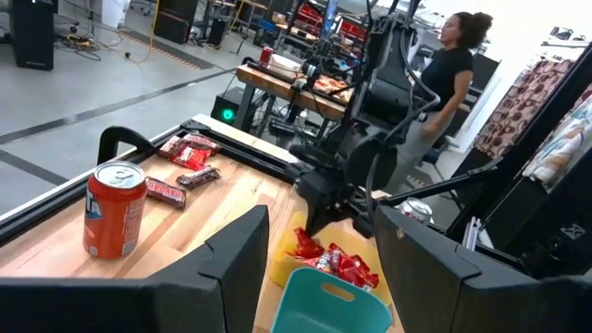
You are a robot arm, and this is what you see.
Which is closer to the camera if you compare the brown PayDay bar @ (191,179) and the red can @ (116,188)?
red can
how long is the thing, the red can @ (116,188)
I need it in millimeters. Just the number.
127
